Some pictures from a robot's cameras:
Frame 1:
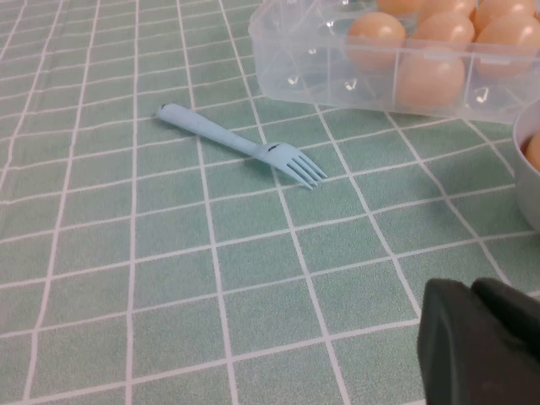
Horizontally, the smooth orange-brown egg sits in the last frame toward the right.
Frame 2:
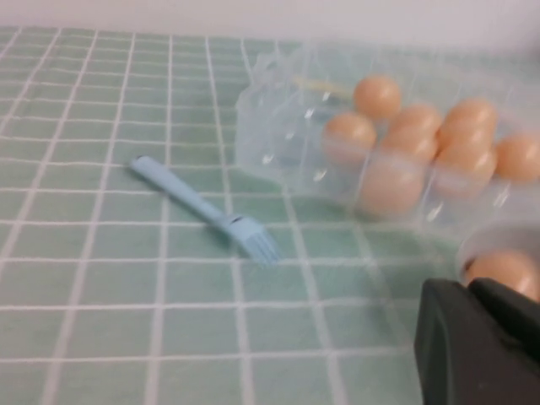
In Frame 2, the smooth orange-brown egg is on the right.
